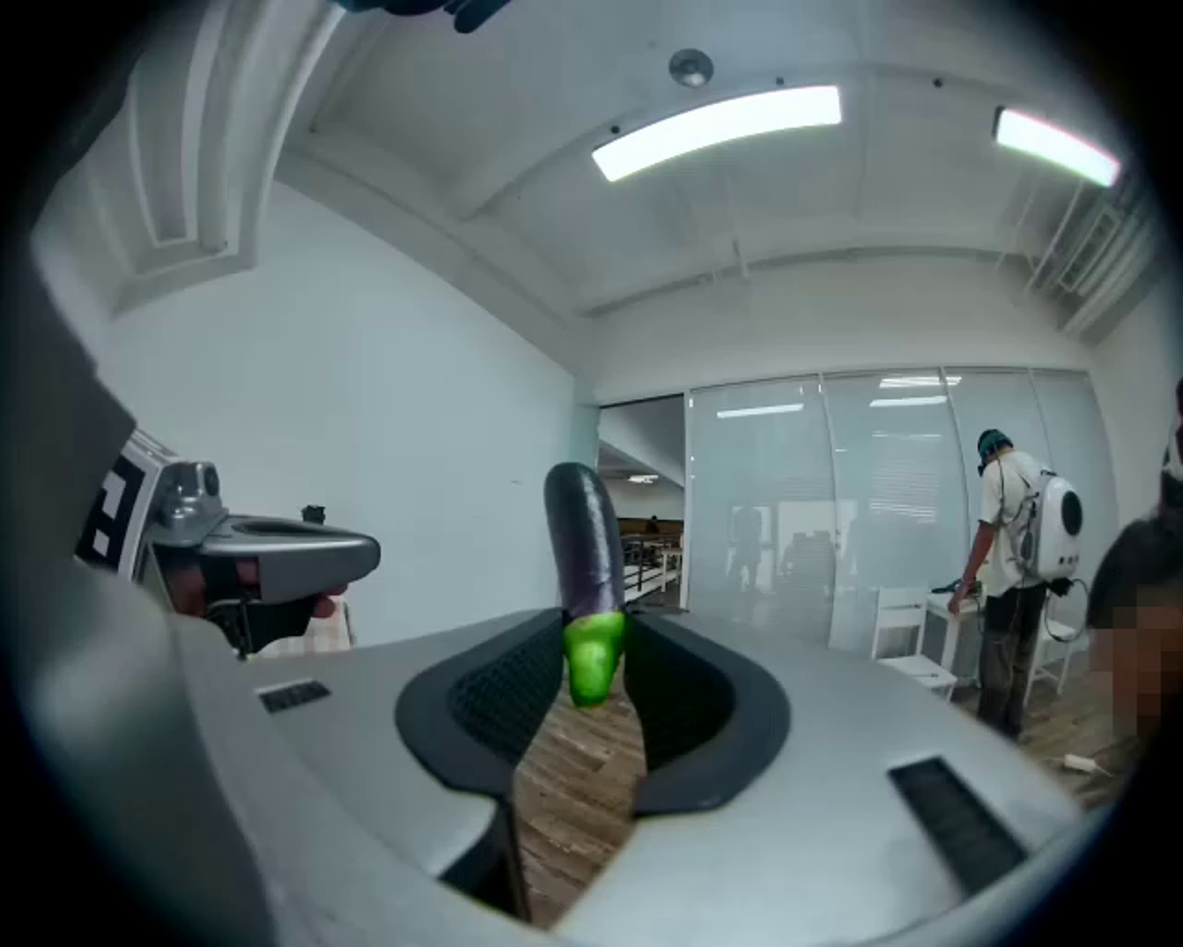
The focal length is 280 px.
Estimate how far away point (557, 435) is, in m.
2.390
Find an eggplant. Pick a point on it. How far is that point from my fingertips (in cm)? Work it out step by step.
Where the fingertips would meet: at (576, 600), depth ≈ 10.7 cm
Eggplant: at (585, 531), depth ≈ 13.0 cm
Ahead = object depth - fingertip depth = 13.0 - 10.7 = 2.3 cm
Right of the fingertips ≈ 0.3 cm
Down from the fingertips ≈ -2.3 cm
Distance = sqrt(ahead^2 + right^2 + down^2) = sqrt(2.3^2 + 0.3^2 + (-2.3)^2) = 3.3 cm
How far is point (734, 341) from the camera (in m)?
2.215
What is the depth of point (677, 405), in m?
2.696
